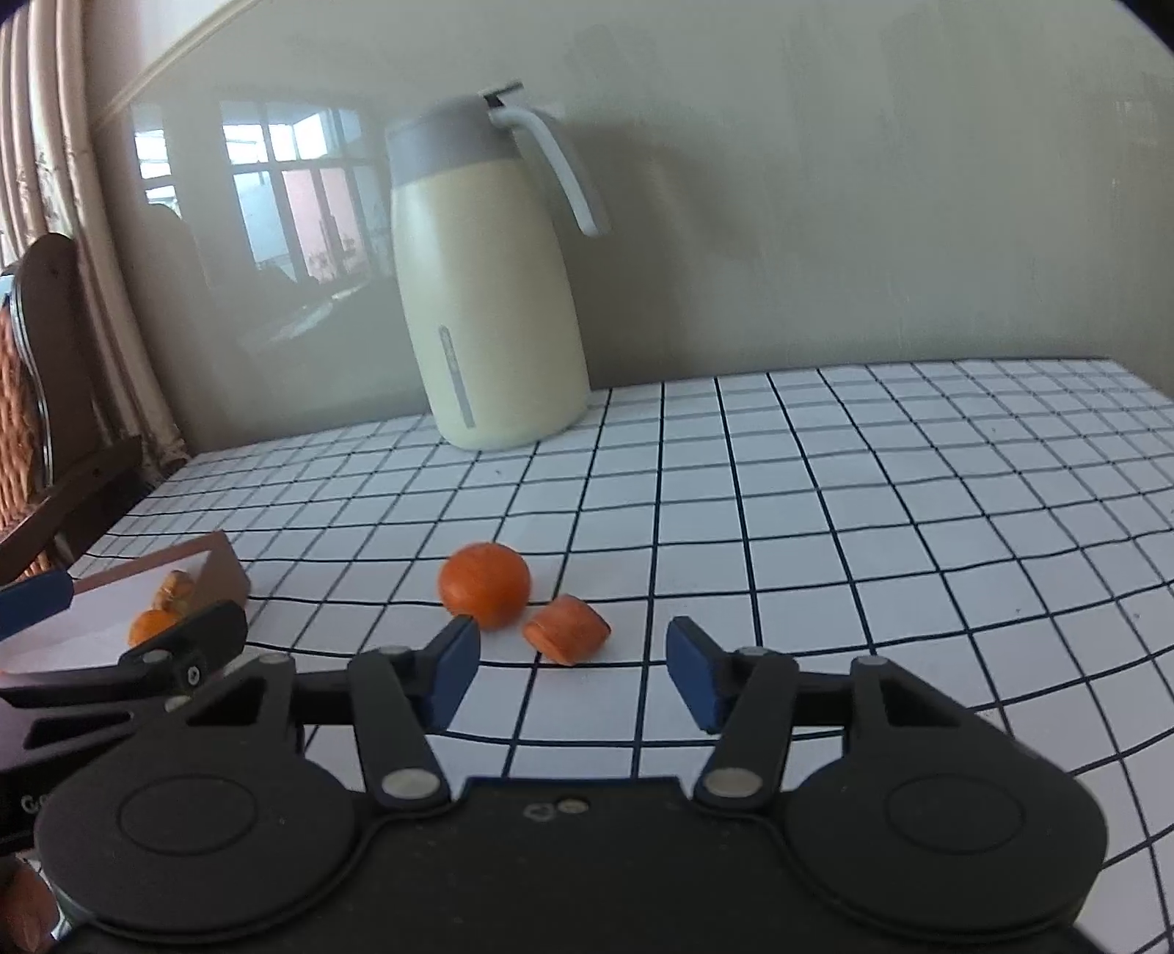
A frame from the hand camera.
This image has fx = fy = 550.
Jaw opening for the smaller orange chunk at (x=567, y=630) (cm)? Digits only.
2.9
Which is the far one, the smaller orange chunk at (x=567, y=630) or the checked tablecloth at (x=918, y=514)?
checked tablecloth
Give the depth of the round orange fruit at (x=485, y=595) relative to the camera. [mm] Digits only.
234
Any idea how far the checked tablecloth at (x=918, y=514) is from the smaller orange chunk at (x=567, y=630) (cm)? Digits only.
19.6
